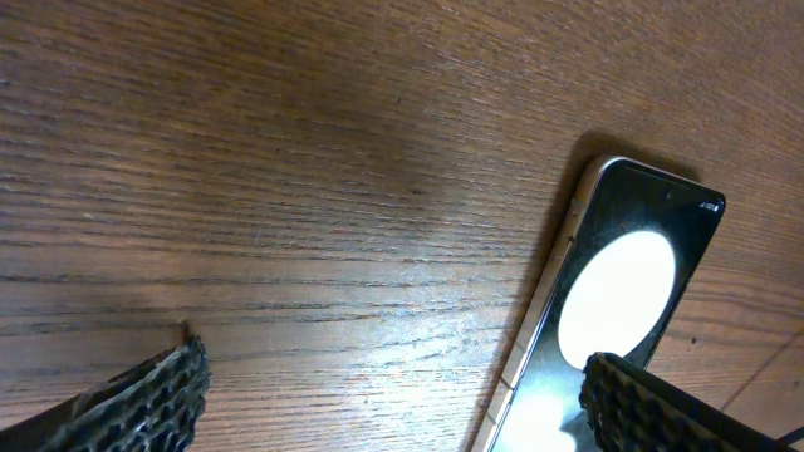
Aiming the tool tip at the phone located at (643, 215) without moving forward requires eight centimetres right and two centimetres up.
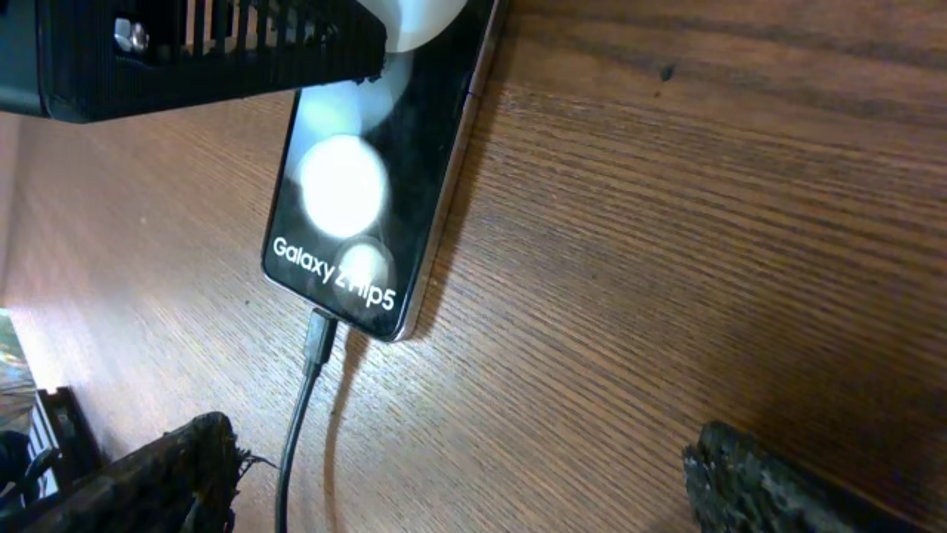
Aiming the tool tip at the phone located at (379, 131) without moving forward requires three centimetres left and five centimetres up.
